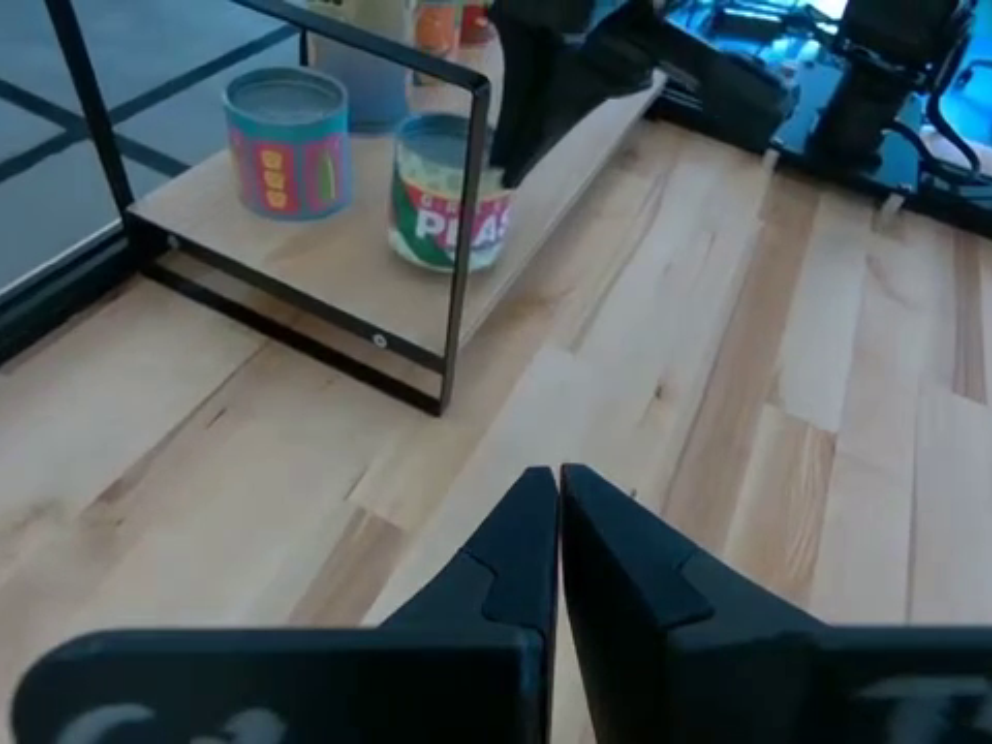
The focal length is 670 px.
With the gripper opened to 0.03 m, will the blue can seen at [286, 141] fit between the fingers?
=> no
What's the range from the camera to the blue can seen at [286, 141]?
=> 0.336 m
